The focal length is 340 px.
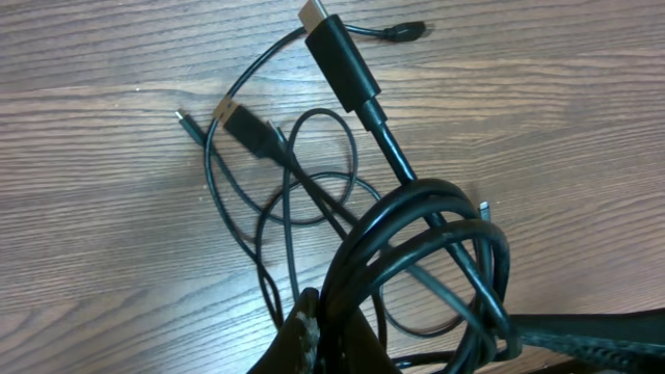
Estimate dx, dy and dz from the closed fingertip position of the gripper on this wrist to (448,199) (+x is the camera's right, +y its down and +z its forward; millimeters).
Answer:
(31, -31, -8)

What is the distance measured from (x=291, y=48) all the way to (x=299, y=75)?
22mm

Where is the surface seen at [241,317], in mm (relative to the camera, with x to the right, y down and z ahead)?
(-84, 119, 309)

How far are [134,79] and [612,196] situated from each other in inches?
19.67

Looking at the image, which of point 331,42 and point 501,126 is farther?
point 501,126

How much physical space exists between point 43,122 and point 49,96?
0.019 meters

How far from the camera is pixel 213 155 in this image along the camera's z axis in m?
0.275

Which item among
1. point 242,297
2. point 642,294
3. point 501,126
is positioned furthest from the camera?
point 642,294

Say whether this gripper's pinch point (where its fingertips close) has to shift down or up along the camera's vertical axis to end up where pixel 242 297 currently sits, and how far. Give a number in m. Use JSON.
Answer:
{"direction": "down", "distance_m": 0.066}

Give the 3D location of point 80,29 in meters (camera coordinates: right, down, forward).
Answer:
(-0.179, -0.112, 0.237)

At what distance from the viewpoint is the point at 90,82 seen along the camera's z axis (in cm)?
24.4

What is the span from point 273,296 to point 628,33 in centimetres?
44.7

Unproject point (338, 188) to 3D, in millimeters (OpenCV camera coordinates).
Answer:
(4, 1, 306)

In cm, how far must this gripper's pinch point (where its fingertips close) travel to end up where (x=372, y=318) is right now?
26.9

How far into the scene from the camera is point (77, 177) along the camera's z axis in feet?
0.835

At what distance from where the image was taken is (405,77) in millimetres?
300

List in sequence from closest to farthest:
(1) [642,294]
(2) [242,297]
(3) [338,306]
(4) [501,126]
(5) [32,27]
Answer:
(3) [338,306]
(5) [32,27]
(2) [242,297]
(4) [501,126]
(1) [642,294]

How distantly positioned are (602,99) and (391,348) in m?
0.348

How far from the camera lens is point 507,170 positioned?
1.134 feet

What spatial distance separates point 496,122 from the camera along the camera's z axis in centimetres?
33.1

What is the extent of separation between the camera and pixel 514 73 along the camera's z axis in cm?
32.6

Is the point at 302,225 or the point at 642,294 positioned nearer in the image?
the point at 302,225

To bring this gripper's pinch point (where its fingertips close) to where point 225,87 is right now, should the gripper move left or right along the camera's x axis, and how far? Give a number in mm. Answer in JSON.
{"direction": "left", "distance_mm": 84}

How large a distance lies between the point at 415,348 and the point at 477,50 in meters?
0.308

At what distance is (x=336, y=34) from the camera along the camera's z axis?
0.274ft

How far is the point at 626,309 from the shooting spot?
43.0cm

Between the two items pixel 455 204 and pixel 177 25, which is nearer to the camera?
pixel 455 204
